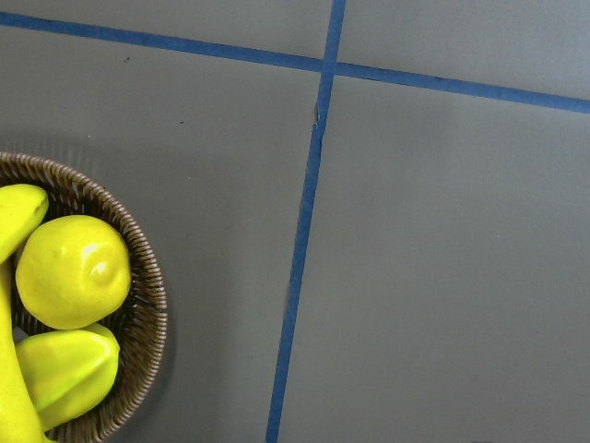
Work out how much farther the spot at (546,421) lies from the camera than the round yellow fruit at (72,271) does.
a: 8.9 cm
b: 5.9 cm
a
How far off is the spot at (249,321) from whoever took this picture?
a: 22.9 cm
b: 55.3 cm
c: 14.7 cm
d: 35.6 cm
d
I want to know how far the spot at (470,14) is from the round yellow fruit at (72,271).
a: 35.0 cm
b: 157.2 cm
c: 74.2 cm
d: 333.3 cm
a
